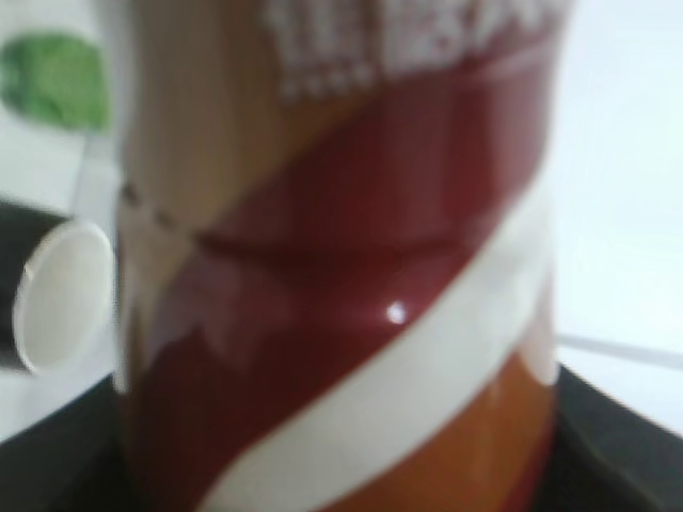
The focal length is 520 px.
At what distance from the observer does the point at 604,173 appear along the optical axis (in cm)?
55.1

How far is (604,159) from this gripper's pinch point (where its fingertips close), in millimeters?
519

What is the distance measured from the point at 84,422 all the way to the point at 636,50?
60.3cm

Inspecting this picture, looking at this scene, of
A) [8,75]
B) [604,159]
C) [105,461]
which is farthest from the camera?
[604,159]

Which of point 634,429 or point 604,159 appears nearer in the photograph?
point 634,429

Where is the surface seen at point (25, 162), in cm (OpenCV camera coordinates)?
(-22.4, -5.2, 37.1)

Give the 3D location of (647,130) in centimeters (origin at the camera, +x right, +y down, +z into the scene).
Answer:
(31.1, -10.9, 54.1)

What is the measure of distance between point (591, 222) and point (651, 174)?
74 mm

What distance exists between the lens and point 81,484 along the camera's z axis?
0.197 ft

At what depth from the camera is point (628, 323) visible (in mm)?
558

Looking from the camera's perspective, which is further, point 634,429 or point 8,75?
point 8,75

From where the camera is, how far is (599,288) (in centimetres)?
55.9

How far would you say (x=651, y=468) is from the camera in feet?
0.204

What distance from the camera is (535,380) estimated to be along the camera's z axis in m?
0.086

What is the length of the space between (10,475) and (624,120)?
602 millimetres

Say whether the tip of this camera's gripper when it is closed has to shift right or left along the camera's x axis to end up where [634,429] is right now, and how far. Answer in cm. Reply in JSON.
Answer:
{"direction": "right", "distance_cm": 4.1}

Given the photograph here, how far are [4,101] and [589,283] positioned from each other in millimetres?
547

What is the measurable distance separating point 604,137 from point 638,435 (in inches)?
21.49

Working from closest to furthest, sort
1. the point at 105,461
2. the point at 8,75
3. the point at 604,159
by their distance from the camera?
the point at 105,461
the point at 8,75
the point at 604,159

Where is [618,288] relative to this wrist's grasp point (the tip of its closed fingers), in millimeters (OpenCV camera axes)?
(290, 29, 434)

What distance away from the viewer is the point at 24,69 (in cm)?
34.5

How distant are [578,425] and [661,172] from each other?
0.559 metres

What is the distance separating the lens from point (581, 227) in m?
0.558

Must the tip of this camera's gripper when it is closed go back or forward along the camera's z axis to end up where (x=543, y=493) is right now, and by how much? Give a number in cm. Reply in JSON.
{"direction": "back", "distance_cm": 4.7}

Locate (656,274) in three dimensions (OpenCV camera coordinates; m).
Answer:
(0.326, 0.040, 0.550)

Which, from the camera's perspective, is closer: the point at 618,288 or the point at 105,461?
the point at 105,461

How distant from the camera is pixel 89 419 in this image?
76 mm
